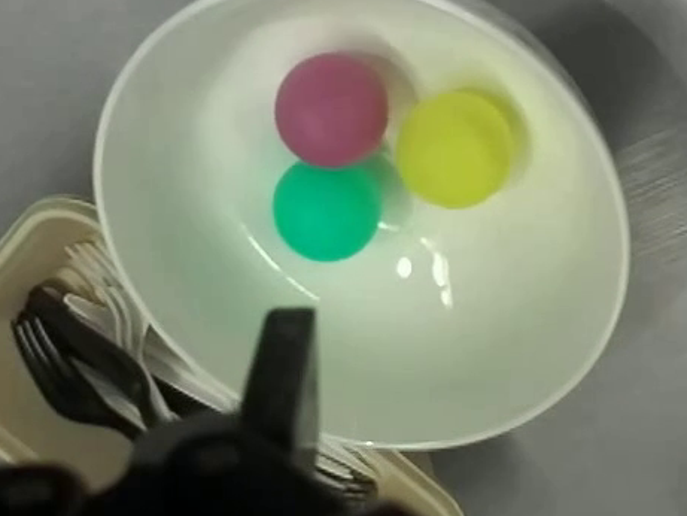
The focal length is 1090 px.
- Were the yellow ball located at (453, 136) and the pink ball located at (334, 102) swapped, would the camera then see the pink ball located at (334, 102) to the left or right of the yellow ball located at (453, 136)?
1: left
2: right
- 2
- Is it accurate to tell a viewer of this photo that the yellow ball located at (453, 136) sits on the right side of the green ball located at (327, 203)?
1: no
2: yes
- 2
